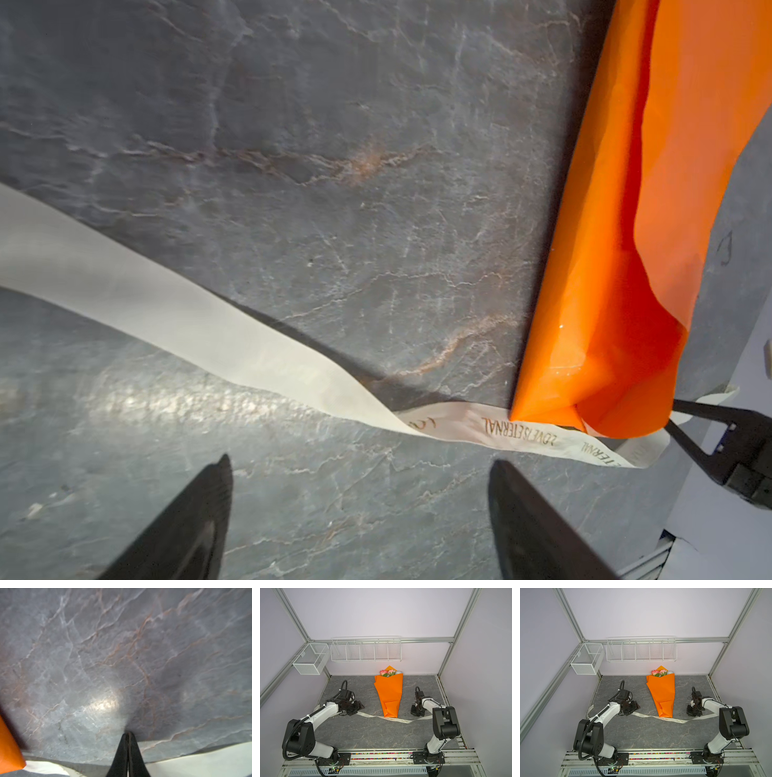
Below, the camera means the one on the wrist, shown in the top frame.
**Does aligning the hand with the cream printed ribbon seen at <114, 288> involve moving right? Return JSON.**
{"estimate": false}

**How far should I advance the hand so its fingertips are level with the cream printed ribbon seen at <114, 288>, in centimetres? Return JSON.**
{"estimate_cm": 4.7}

